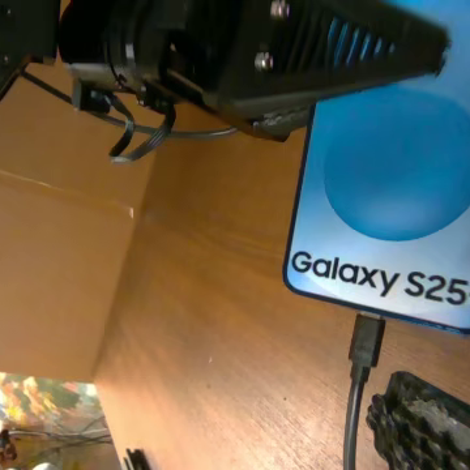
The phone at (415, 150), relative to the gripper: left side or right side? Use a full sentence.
To line up with the phone at (415, 150), the gripper must shift right.
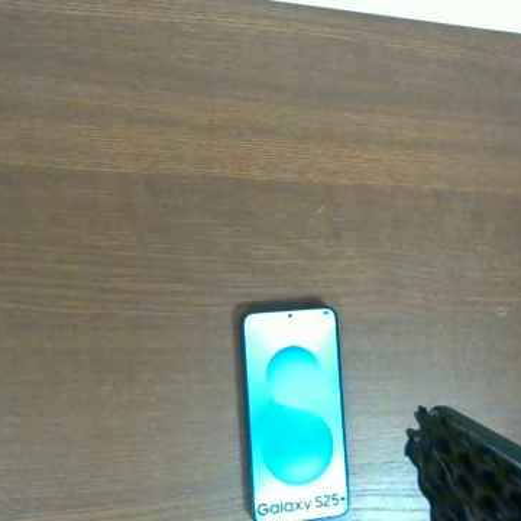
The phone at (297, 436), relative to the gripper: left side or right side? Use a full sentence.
To line up with the phone at (297, 436), the gripper must shift right.
